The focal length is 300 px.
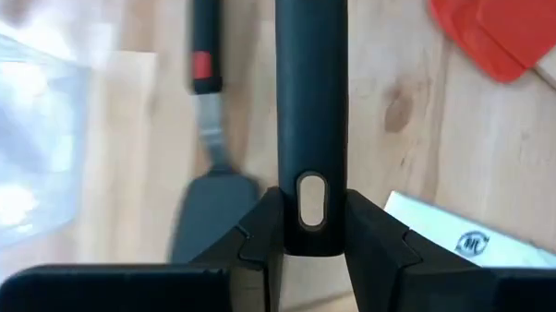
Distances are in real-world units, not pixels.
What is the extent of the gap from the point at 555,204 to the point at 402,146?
0.347 ft

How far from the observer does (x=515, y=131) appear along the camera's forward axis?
0.648 feet

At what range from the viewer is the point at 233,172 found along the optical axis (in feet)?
0.786

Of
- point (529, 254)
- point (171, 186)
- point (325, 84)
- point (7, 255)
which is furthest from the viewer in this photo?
point (7, 255)

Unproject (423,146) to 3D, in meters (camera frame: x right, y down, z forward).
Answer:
(0.104, -0.007, 0.210)

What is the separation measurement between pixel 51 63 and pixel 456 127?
348mm

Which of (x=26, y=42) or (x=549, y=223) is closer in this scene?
(x=549, y=223)

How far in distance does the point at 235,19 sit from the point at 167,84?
0.077 metres

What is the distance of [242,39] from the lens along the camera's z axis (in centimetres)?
23.9

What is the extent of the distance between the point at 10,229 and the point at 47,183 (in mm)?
63

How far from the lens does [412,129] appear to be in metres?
0.212

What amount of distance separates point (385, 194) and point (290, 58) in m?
0.156

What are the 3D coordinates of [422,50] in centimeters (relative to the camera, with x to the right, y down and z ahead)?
(10.3, -7.6, 21.0)

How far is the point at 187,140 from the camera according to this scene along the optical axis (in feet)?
0.819

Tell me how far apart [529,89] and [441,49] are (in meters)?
0.063

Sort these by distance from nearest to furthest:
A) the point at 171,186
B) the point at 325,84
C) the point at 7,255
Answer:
the point at 325,84, the point at 171,186, the point at 7,255

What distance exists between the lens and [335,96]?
9.4 cm

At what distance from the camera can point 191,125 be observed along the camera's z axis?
24.9 cm

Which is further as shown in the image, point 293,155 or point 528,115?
point 528,115

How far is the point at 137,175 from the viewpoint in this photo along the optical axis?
0.854 feet

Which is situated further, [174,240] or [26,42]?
[26,42]

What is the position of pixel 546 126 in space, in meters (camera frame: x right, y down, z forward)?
(0.180, -0.020, 0.194)

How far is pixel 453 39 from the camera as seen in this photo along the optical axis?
19.8cm
